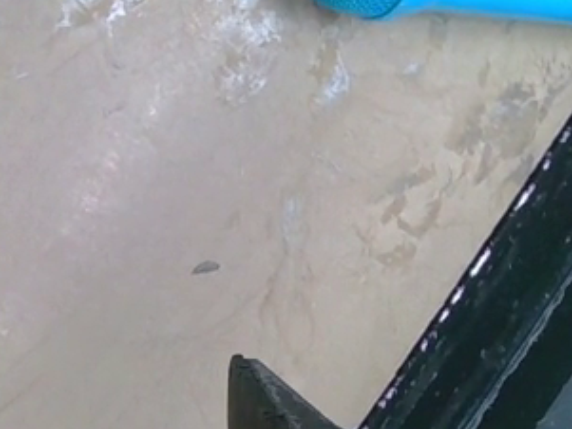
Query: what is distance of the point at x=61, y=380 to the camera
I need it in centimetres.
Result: Its depth is about 37.0 centimetres.
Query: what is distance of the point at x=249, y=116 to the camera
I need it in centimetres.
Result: Its depth is about 39.9 centimetres.
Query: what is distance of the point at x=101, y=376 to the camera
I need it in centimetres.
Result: Its depth is about 38.2 centimetres.
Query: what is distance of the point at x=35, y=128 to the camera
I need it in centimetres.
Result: Its depth is about 34.3 centimetres.
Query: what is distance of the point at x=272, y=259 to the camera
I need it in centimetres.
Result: Its depth is about 42.1 centimetres.
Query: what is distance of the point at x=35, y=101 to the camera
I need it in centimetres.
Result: Its depth is about 34.1 centimetres.
